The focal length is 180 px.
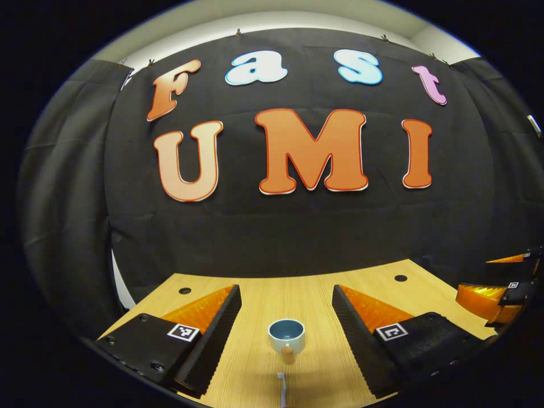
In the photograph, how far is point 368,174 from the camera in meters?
0.538

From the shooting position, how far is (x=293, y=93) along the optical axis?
49.9cm

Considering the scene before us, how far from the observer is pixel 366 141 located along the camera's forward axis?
511 mm

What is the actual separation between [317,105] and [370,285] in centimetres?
72.0

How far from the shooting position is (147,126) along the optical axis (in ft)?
1.884

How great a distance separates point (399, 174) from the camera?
1.702ft

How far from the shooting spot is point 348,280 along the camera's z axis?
1.861 feet

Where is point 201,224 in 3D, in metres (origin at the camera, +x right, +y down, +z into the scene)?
(-0.263, 0.083, 0.634)

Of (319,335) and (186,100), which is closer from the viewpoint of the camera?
(319,335)

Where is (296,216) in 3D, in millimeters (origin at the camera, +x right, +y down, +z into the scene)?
(80, 48, 596)

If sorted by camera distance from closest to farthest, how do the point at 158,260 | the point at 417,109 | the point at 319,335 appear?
the point at 319,335 → the point at 417,109 → the point at 158,260

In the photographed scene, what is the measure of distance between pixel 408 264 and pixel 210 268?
0.837m

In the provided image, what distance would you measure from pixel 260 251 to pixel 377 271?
1.538 feet

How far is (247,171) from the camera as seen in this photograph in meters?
0.575

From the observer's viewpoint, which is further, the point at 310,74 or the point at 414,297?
the point at 310,74

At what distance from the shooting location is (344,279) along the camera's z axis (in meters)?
0.581

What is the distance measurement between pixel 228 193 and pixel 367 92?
649mm

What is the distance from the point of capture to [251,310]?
464 mm

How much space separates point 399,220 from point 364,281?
294 millimetres

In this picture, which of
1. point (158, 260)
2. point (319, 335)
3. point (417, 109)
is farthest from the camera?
point (158, 260)

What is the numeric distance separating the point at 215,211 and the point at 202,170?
17.1 centimetres

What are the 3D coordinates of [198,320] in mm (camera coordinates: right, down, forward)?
(-48, 82, 85)

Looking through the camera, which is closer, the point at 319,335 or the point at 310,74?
the point at 319,335
